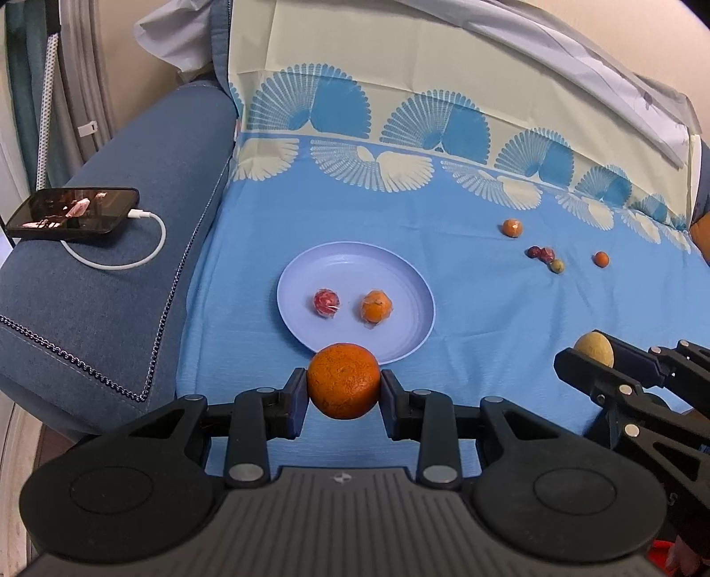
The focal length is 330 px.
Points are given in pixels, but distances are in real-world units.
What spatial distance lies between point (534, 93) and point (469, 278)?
55.6 cm

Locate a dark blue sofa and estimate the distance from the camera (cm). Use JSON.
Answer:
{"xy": [111, 275], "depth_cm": 24.4}

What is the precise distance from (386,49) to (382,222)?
39.4 centimetres

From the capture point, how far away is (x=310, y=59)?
0.55 metres

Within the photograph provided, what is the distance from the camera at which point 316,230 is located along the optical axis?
1.722 feet

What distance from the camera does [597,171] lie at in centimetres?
72.6

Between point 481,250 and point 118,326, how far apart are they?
545 millimetres

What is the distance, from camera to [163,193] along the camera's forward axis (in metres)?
0.34

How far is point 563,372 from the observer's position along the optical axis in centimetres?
14.8

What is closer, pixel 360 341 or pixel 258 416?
pixel 258 416

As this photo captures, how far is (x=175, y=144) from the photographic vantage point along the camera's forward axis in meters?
0.40

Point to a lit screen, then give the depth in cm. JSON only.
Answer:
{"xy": [73, 213], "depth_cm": 23.8}

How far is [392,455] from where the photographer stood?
313 mm

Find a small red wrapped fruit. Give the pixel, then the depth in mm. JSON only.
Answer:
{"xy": [327, 303], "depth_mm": 396}

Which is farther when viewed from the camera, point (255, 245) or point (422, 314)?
point (255, 245)

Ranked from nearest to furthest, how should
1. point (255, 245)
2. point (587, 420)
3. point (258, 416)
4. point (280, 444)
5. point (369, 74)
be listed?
point (258, 416)
point (280, 444)
point (587, 420)
point (255, 245)
point (369, 74)

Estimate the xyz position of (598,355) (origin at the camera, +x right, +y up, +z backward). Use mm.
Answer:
(134, -31, -135)

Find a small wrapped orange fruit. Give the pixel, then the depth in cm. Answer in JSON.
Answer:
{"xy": [376, 306], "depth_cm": 39.5}

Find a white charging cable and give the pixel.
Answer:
(160, 242)

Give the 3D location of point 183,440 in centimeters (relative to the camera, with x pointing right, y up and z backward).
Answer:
(-4.0, -3.5, -6.9)

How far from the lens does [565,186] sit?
770 mm

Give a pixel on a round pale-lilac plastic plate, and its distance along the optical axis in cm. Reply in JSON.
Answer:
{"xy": [355, 266], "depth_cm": 46.9}

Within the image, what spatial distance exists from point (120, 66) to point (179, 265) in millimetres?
822
